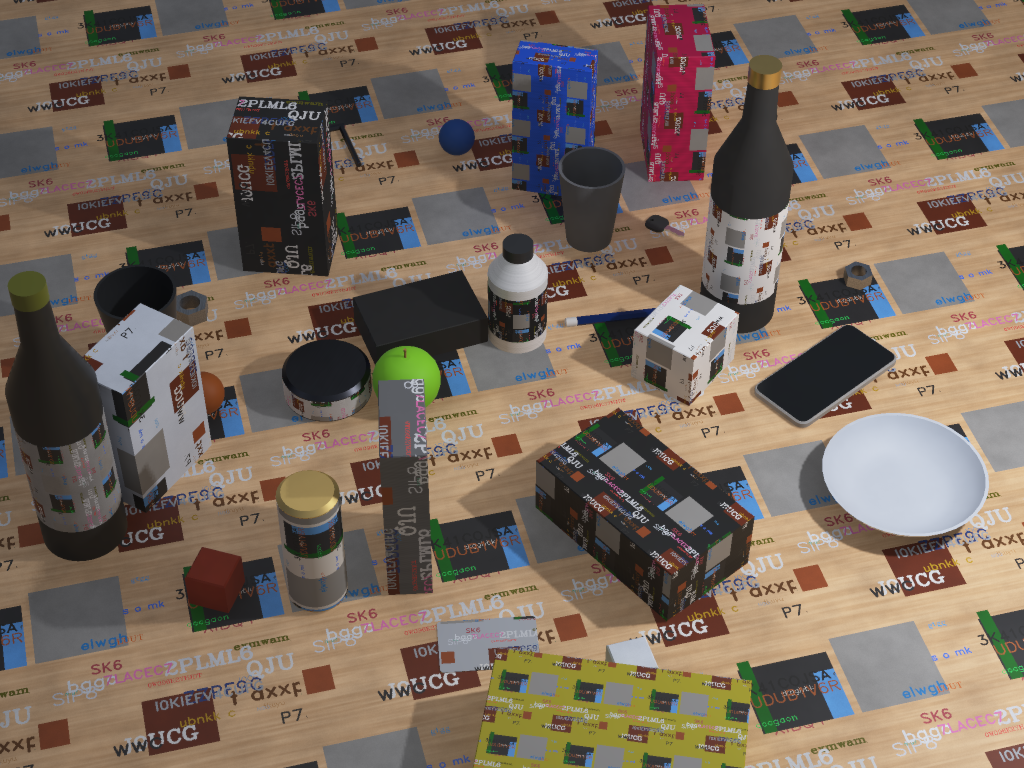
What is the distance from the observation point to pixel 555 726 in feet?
4.980

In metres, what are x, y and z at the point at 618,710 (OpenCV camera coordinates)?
(0.085, 0.261, 1.529)

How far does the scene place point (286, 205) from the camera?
1910 millimetres

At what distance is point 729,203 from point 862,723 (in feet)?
1.671

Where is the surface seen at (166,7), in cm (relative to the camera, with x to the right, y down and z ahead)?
(-41.7, -45.5, 231.1)

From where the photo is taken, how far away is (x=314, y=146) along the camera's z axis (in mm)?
1853

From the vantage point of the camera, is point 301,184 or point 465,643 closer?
point 465,643

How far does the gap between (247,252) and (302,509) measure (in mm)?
462

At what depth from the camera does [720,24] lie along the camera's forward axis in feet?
7.520

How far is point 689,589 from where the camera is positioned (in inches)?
65.29

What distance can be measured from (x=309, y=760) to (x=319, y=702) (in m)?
0.057

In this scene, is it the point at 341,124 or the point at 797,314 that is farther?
the point at 341,124

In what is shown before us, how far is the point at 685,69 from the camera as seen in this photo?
1.979m

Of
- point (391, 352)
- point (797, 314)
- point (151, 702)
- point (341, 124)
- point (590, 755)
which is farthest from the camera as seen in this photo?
point (341, 124)

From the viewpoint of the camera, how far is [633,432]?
173.4 cm

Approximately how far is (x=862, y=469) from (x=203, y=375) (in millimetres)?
626

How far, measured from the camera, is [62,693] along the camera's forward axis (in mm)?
1609
